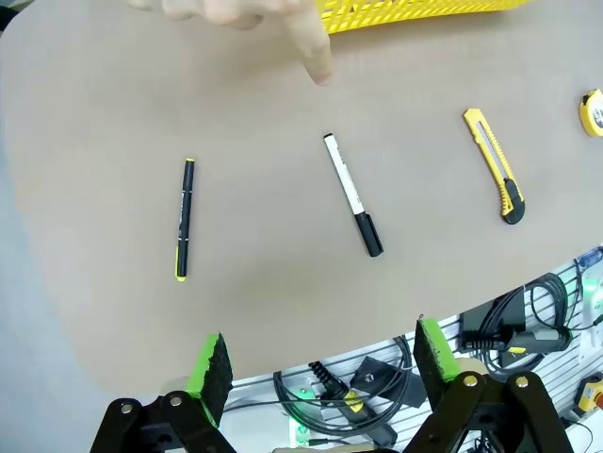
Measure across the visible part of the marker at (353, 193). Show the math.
Real span ≈ 13.6 cm
Opposite edges: (330, 134), (377, 255)
Apparent span = sqrt((377 - 330)^2 + (255 - 134)^2) = 130 px
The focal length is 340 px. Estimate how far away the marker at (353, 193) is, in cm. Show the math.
Distance = focal length * real span / apparent span = 340 * 13.6 / 130 = 35.6 cm
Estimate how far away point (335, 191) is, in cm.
35.5
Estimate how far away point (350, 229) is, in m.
0.36
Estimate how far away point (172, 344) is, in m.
0.38
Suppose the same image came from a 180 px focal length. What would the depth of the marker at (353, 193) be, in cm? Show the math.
Distance = focal length * real span / apparent span = 180 * 13.6 / 130 = 18.8 cm
